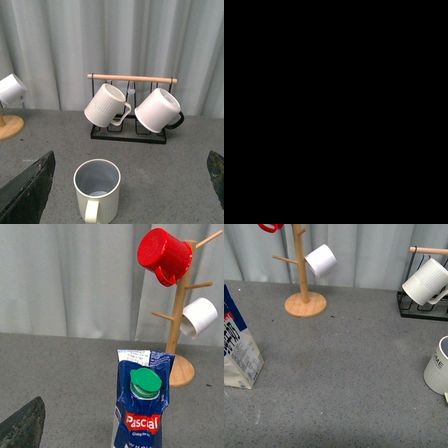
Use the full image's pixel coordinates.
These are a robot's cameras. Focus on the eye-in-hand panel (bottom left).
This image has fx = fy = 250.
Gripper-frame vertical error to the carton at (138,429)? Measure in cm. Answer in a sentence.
In the wrist view, the vertical jog that puts the tool tip in line with the carton at (138,429) is 11.9cm down.
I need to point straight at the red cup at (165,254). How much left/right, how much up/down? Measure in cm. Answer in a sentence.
Getting the TCP in line with the red cup at (165,254) takes 5.9cm to the right and 2.0cm up.
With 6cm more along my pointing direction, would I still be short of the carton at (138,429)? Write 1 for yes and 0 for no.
1
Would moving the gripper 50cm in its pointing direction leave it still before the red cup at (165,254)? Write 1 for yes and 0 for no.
0
